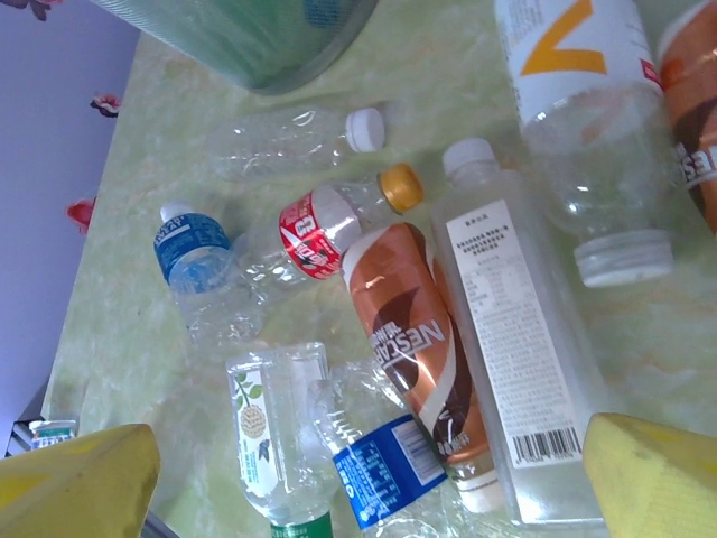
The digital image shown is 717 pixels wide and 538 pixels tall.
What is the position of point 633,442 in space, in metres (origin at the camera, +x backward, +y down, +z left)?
(-0.076, 0.030, -0.048)

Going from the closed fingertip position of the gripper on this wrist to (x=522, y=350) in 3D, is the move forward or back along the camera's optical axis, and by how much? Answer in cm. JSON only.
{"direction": "forward", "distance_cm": 11.0}

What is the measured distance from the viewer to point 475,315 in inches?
8.63

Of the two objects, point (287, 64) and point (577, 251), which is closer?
point (577, 251)

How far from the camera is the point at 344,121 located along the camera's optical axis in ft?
1.08

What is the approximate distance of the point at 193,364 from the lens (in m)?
0.43

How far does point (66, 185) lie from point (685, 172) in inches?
29.57

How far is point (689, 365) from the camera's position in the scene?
213mm

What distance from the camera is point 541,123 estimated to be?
21.8 cm

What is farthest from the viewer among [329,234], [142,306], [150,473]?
[142,306]

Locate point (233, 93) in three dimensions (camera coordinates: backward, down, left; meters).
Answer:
(-0.473, -0.192, 0.139)

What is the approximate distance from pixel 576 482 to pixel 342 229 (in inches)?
7.45

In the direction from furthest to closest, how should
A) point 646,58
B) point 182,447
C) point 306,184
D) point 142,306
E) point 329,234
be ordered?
1. point 142,306
2. point 182,447
3. point 306,184
4. point 329,234
5. point 646,58

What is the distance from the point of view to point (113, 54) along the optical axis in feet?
2.24

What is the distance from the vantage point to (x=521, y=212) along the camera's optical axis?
0.721 feet

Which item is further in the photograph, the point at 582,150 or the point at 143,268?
the point at 143,268

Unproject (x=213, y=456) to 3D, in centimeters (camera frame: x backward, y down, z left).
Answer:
(-38.8, 16.7, 13.3)

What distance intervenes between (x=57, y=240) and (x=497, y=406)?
2.275ft

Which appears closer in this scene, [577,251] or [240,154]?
[577,251]

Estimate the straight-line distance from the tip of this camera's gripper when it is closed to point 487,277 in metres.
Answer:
0.14

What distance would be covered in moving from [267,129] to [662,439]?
0.34 metres

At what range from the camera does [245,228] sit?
42.0 centimetres

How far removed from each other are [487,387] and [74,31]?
2.506ft

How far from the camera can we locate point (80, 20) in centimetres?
64.1

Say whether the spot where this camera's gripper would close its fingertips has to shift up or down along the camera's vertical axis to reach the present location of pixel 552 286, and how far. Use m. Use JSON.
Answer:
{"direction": "up", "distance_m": 0.029}

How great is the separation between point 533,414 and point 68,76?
762 millimetres

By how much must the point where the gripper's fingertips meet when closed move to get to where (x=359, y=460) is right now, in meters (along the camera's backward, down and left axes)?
(-0.147, 0.069, 0.003)
